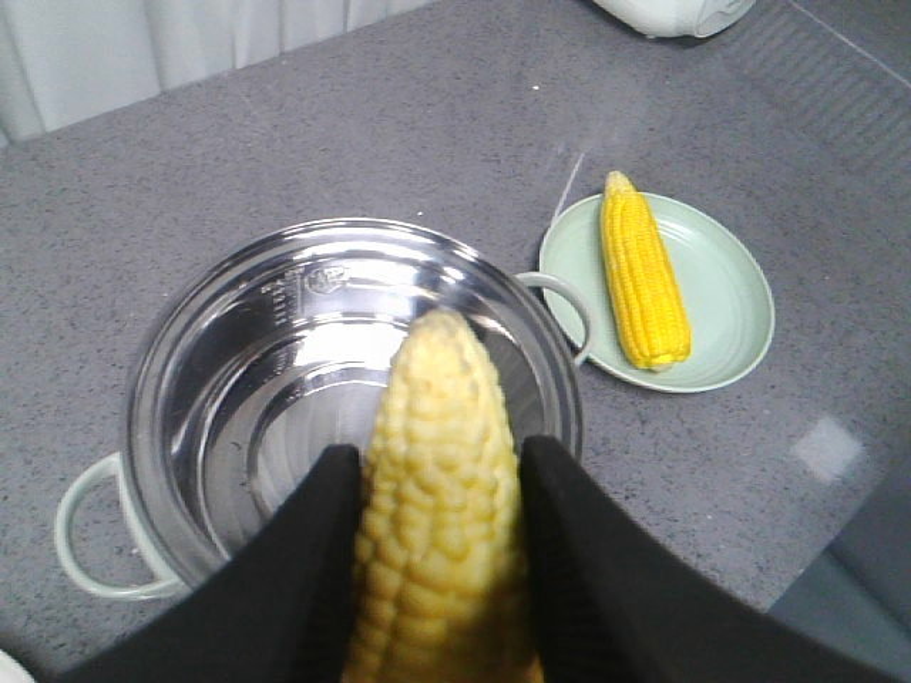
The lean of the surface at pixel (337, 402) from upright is 82 degrees.
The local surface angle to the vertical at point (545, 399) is 34 degrees.
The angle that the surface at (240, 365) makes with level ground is 73 degrees.
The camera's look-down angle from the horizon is 58 degrees.
